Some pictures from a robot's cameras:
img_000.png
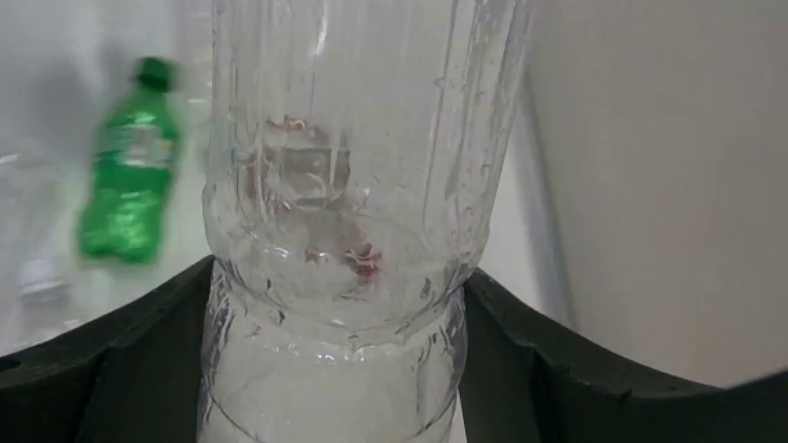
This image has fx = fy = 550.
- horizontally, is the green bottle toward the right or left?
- left
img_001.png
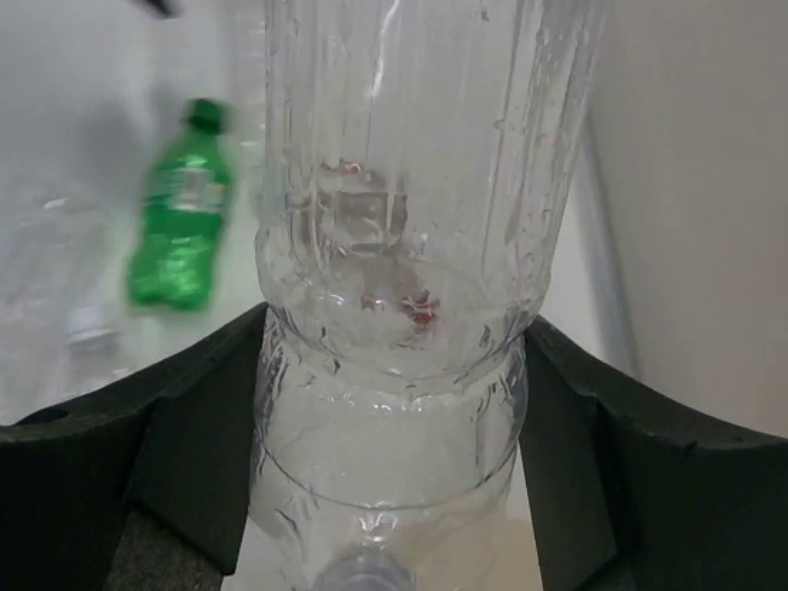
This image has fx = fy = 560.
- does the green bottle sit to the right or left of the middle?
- left
